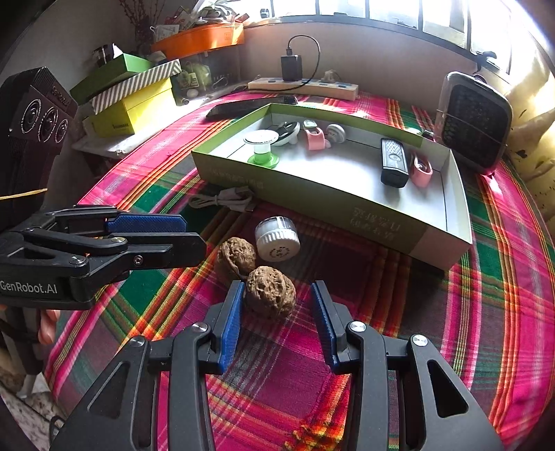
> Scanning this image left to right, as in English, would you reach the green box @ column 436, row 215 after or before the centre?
after
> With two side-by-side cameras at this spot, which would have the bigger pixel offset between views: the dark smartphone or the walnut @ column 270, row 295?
the walnut
